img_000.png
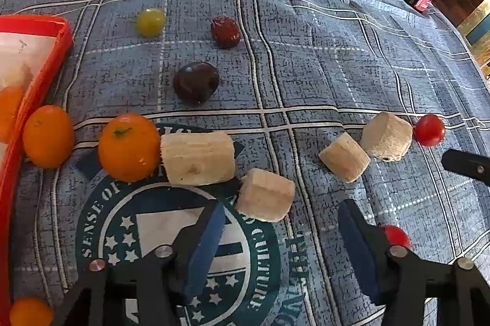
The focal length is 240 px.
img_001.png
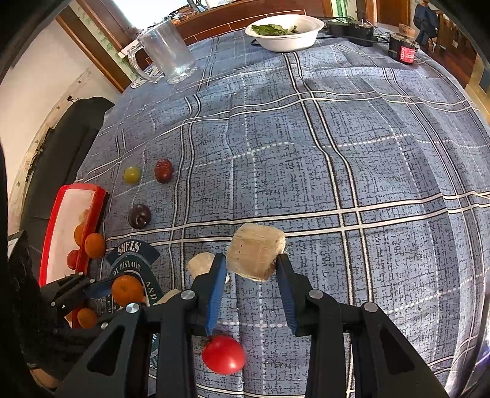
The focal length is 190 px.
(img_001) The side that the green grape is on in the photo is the left.
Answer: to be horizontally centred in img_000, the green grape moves right.
